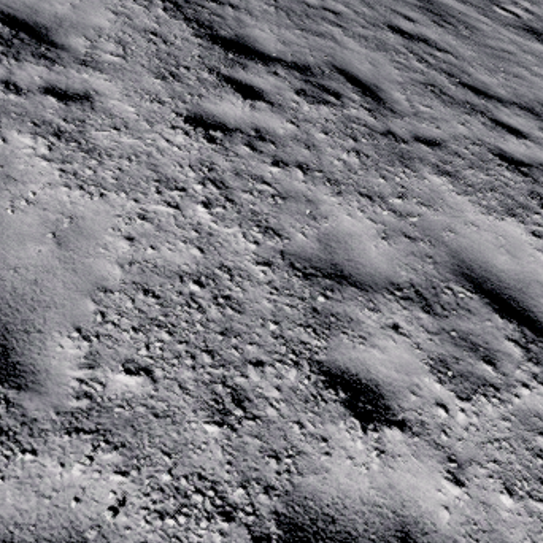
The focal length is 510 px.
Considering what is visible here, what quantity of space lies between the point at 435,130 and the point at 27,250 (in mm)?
5182

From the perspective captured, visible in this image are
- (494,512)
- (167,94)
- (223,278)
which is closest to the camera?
(494,512)

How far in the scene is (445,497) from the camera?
296cm

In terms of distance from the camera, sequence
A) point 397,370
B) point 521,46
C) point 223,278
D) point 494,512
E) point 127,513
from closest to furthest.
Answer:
point 127,513 → point 494,512 → point 397,370 → point 223,278 → point 521,46

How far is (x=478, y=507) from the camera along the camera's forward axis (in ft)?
9.73

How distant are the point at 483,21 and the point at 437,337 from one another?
34.8 feet

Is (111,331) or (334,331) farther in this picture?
(334,331)

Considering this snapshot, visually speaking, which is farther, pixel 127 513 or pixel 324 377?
pixel 324 377

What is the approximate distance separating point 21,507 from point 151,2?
667 centimetres

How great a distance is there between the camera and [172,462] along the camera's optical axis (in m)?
2.78

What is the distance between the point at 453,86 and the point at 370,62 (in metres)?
1.44

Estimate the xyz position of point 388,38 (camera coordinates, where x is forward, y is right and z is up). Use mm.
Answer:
(8782, 2081, 4077)

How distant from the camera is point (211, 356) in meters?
3.32

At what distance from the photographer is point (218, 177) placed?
185 inches

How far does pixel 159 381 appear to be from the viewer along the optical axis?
3109mm

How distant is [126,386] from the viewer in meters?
3.04

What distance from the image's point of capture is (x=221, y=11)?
299 inches

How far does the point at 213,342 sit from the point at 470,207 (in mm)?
3511

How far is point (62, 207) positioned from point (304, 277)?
1.88 m

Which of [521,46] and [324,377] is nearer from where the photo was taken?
[324,377]

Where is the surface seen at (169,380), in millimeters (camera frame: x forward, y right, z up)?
(3129, -599, -657)

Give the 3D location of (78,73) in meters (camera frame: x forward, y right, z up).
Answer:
(5.36, -1.91, 1.99)

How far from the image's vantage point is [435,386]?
11.7 feet
